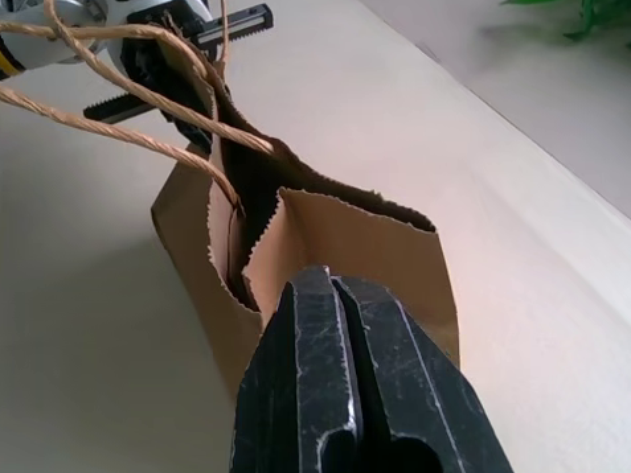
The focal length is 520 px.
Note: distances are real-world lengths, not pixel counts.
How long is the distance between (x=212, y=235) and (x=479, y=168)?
221 mm

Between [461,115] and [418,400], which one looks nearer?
[418,400]

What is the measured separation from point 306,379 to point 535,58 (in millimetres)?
418

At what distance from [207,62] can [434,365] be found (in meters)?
0.169

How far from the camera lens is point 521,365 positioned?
24.8cm

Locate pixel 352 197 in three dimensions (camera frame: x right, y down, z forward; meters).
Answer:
(0.012, -0.013, 0.169)

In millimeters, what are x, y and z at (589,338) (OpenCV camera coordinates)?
(132, 49, 255)

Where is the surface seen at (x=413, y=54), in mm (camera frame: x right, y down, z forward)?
(82, -152, 435)

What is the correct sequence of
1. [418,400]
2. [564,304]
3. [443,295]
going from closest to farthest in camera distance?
[418,400] → [443,295] → [564,304]

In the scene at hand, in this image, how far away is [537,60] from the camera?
0.407 metres

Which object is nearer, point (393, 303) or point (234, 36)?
point (393, 303)

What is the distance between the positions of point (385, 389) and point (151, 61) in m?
0.220

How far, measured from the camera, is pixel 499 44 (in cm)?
42.9

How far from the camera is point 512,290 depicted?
0.909 ft

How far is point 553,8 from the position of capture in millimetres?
454

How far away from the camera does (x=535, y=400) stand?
0.237 meters

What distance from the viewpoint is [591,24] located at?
43.0cm

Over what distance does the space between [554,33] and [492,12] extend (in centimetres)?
6.3

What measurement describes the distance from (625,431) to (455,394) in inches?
8.13

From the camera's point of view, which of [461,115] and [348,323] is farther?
[461,115]

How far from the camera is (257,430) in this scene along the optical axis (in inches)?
2.35

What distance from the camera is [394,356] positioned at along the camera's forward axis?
0.067m

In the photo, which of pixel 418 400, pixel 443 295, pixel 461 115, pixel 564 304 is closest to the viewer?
pixel 418 400
